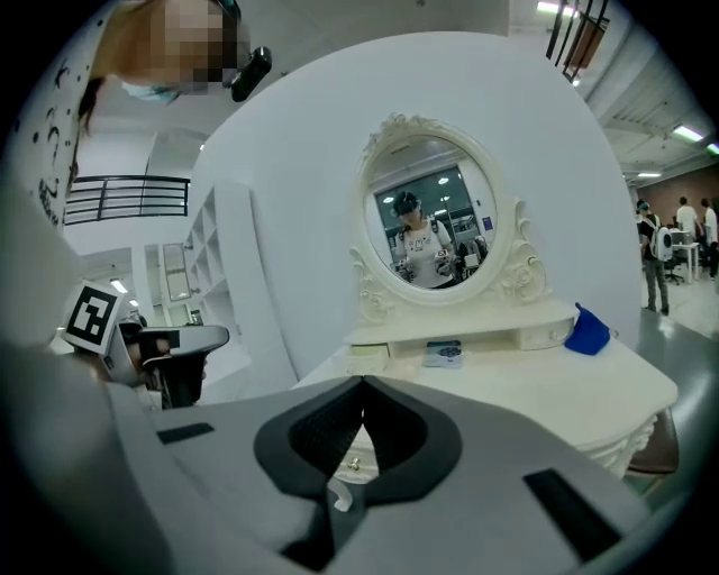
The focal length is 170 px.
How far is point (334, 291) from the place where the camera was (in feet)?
2.576

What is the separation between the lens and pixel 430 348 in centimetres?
53.4

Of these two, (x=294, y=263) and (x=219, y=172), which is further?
(x=219, y=172)

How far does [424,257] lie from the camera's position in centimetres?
57.9

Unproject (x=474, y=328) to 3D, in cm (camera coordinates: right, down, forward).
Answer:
(31.1, 10.8, 41.3)

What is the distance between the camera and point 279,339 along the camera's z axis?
40.42 inches

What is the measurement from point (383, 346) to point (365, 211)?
498 millimetres

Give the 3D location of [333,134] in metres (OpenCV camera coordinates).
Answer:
(-0.134, -0.726, 0.626)

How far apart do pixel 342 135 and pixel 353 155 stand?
14.0 cm

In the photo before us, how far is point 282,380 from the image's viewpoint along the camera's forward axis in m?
0.987

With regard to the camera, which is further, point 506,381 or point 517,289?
point 517,289

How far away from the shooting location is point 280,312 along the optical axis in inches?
39.98

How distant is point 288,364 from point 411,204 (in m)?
1.166

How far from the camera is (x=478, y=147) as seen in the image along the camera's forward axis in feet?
1.248

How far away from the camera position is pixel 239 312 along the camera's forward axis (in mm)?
842

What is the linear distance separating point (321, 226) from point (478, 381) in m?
0.805

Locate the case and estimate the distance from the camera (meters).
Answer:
(443, 355), 0.477 meters
